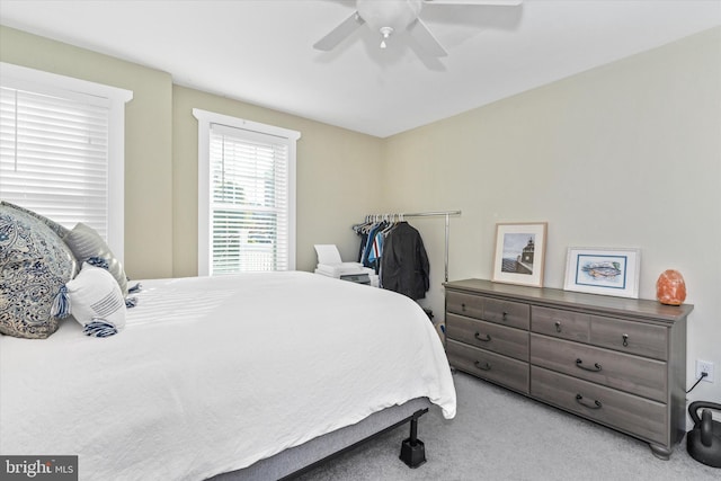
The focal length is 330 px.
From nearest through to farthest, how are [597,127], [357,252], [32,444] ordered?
[32,444]
[597,127]
[357,252]

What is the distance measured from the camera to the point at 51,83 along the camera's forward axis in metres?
2.26

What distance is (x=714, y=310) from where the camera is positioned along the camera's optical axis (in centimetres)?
200

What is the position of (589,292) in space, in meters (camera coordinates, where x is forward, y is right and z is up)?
(2.46, 1.73, -0.39)

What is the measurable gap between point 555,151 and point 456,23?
142 cm

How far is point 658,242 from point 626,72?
1.24 metres

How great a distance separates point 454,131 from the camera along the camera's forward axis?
354cm

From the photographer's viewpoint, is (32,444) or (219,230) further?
(219,230)

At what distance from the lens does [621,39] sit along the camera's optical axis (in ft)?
7.04

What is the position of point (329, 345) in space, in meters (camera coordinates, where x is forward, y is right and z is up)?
(1.41, -0.13, -0.45)

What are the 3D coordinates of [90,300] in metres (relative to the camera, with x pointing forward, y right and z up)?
(1.13, -0.93, -0.21)

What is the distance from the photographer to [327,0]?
179 centimetres

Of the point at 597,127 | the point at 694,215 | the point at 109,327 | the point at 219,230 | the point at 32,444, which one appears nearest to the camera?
the point at 32,444

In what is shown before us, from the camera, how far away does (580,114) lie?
2594 mm

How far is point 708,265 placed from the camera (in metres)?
2.02

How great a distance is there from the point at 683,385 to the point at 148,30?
4.09 meters

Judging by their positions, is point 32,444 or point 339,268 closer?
point 32,444

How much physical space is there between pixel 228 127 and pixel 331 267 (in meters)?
1.71

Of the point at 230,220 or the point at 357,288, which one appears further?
the point at 230,220

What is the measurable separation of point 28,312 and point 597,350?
9.11 feet

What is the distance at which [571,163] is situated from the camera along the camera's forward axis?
2652 mm

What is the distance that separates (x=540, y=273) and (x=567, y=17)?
72.0 inches

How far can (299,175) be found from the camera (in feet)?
12.0
